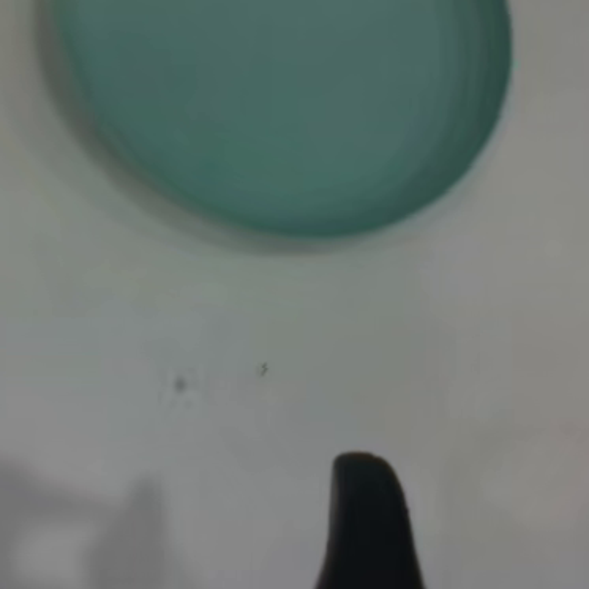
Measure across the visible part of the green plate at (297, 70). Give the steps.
Real size ≈ 18.6 cm
Edges: (71, 75), (509, 75)
Size in pixels = 509 - 71 = 438 px
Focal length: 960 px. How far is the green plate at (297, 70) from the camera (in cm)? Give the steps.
Distance from the camera = focal length * real size / size in pixels = 960 * 18.6 / 438 = 40.8 cm
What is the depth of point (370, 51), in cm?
42.2
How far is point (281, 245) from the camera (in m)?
0.397
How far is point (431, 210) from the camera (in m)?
0.417
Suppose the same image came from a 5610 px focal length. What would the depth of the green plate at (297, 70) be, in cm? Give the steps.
Distance from the camera = focal length * real size / size in pixels = 5610 * 18.6 / 438 = 238.2 cm
